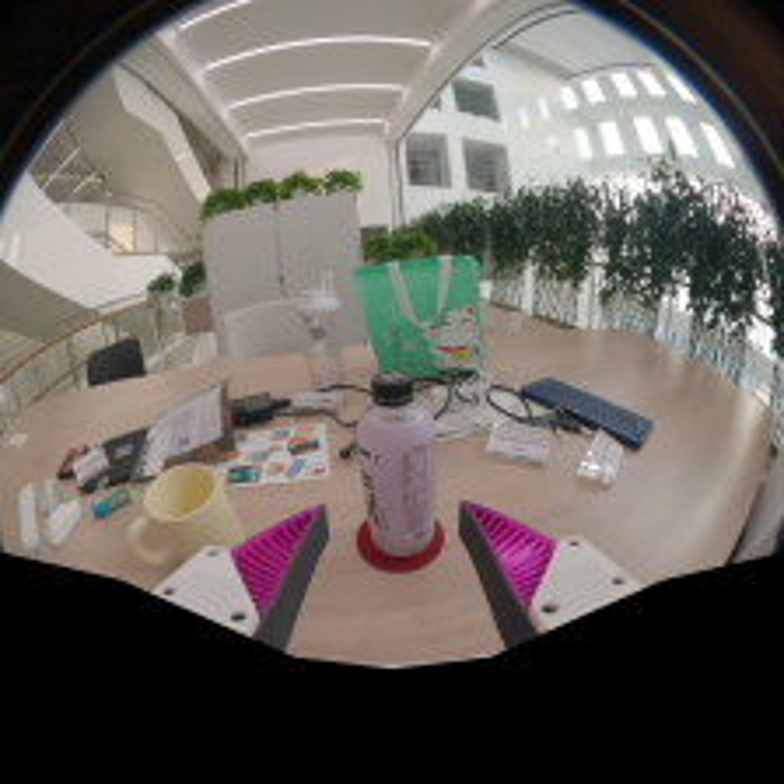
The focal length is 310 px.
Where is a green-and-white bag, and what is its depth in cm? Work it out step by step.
Pixel: (421, 309)
Edges: (365, 322), (480, 313)
Span in pixels = √((480 − 365)² + (322 − 313)²) = 115 px
Physical span ≈ 24.6 cm
Depth = focal length × physical span ÷ span in pixels = 310 × 24.6 ÷ 115 = 66.3 cm
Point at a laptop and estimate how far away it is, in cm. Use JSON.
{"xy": [169, 435], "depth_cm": 45.7}
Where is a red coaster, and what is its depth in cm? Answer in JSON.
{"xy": [400, 561], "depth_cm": 25.9}
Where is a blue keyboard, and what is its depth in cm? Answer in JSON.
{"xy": [586, 411], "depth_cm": 47.4}
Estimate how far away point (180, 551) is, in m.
0.210
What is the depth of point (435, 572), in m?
0.245
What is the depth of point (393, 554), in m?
0.262
